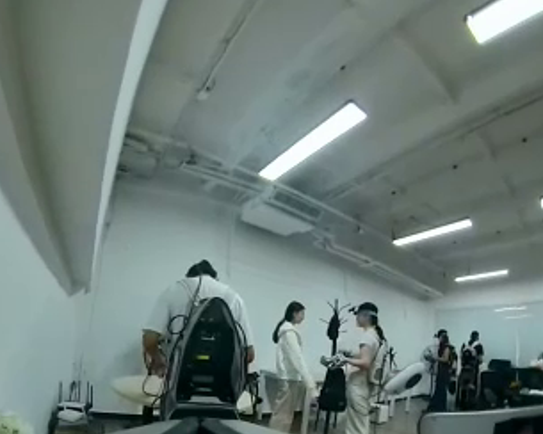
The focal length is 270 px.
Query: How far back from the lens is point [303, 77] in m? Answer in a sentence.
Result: As far as I can tell, point [303, 77] is 2.26m from the camera.
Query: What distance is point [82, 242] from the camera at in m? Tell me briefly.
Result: Point [82, 242] has a depth from the camera of 0.96m.
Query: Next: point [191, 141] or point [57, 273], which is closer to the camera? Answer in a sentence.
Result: Checking point [191, 141] against point [57, 273], the one with less depth is point [57, 273].
